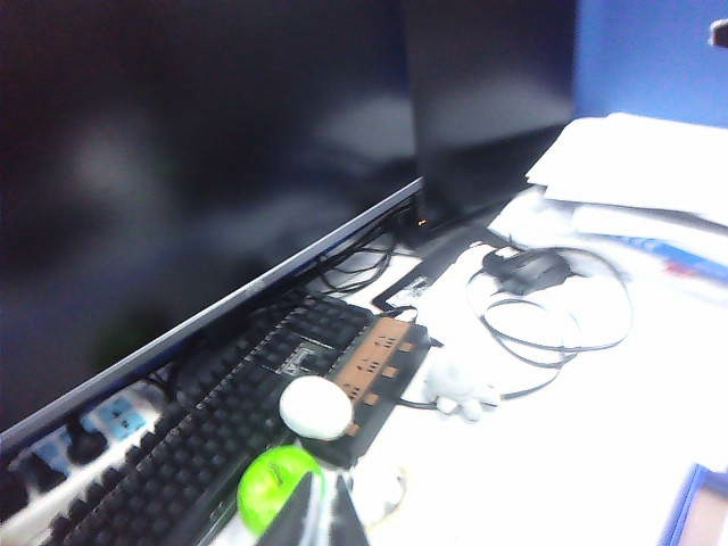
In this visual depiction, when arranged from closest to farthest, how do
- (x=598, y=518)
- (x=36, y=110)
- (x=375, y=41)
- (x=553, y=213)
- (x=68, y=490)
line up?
1. (x=36, y=110)
2. (x=598, y=518)
3. (x=68, y=490)
4. (x=375, y=41)
5. (x=553, y=213)

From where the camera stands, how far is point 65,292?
44.3cm

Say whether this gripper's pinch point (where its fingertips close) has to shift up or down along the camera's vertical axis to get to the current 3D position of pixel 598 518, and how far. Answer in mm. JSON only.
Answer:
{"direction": "down", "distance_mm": 178}

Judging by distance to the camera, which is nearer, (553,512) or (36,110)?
(36,110)

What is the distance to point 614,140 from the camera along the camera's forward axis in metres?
0.811

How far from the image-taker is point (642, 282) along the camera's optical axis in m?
0.711

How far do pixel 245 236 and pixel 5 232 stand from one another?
0.717ft

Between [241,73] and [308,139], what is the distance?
0.108m

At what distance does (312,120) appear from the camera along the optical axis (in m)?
0.581

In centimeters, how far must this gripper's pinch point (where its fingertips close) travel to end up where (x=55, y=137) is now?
41.5

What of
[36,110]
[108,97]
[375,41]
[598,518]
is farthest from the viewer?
[375,41]

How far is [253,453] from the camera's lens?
1.723 ft

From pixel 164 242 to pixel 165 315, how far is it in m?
0.076

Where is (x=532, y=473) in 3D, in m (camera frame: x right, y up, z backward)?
(0.155, -0.194, -0.504)

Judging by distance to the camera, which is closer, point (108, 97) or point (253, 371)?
point (108, 97)

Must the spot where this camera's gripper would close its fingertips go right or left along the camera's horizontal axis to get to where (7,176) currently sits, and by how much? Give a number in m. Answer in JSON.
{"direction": "left", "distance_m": 0.265}

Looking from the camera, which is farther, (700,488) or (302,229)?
(302,229)

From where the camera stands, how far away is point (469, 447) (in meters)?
0.537

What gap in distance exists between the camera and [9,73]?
1.211 feet

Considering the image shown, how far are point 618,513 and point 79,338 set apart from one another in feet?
1.655

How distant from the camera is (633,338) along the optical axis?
630 mm

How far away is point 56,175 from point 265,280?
24.2cm

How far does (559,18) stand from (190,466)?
81.1 cm

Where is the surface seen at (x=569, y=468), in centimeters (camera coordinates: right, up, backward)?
(19.0, -18.8, -50.3)

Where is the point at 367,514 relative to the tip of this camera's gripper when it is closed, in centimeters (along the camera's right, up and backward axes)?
(0.4, -16.6, -34.4)

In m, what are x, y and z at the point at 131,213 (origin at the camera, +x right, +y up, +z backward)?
(-0.217, 0.055, -0.464)

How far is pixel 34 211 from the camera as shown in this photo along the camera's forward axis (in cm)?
40.8
